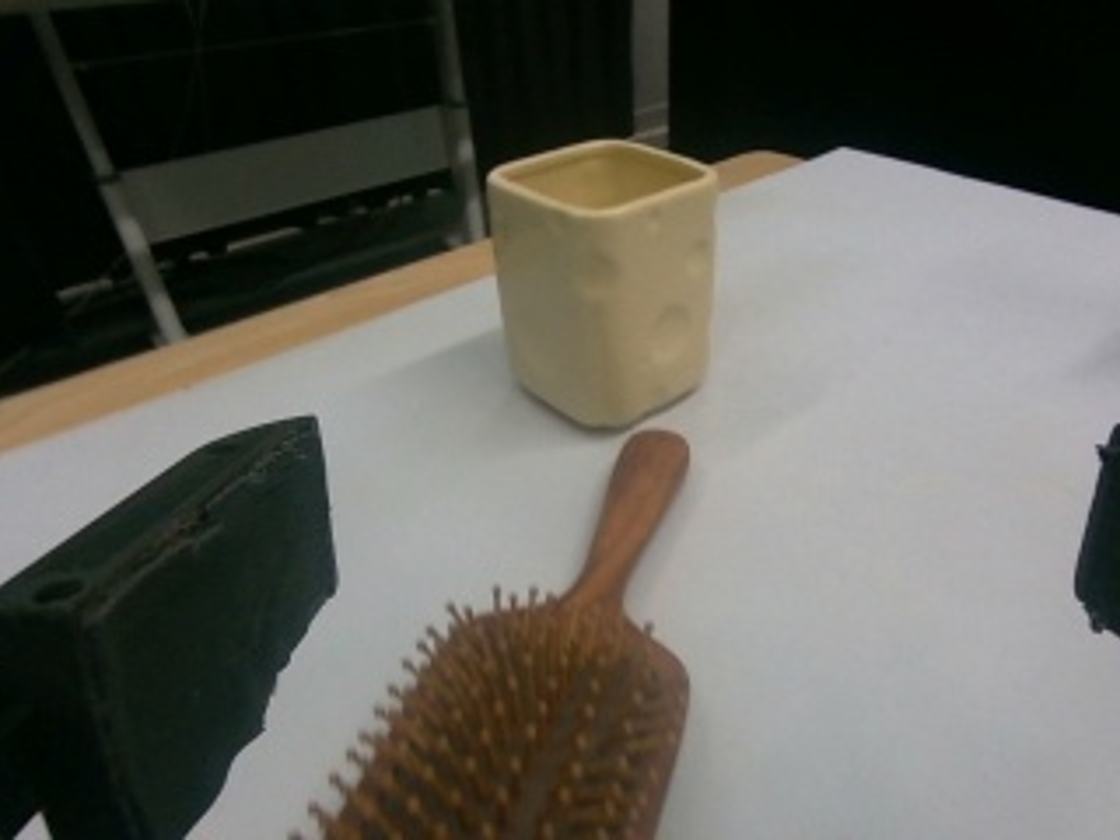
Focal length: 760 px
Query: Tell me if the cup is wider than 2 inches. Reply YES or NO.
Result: YES.
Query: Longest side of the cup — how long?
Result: 5.5 inches.
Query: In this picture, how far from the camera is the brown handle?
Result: 12.5 inches.
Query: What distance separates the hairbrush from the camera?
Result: 8.0 inches.
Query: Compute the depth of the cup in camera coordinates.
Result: 13.1 inches.
